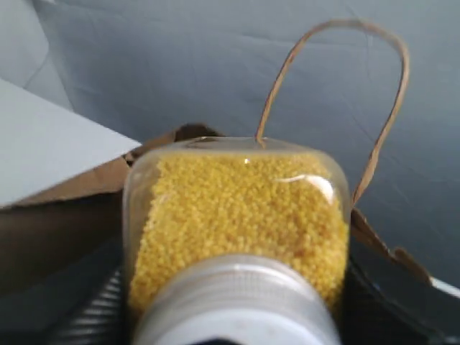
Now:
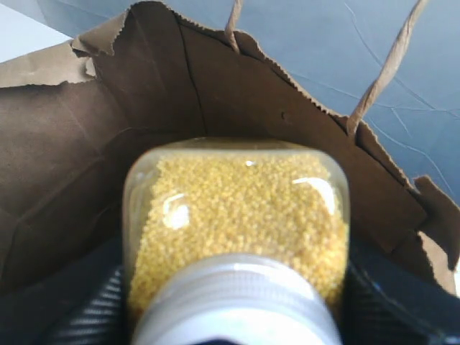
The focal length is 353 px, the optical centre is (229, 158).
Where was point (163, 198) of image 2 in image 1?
moved
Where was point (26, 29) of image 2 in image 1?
[63, 118]
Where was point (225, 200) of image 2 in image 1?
moved
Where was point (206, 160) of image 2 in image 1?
moved
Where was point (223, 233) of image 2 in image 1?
moved
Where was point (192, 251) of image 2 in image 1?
moved
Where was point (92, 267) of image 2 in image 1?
on the gripper
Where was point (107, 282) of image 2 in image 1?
on the gripper
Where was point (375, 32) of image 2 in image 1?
[370, 114]
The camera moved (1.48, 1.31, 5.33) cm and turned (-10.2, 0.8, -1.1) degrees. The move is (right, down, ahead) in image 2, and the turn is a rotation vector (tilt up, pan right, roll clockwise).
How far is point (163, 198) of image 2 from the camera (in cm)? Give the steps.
In image 1: it moved, so can't triangulate
Estimated depth ≈ 8.0 cm
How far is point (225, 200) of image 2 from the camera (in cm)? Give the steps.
In image 1: it moved, so can't triangulate
Estimated depth ≈ 8.0 cm
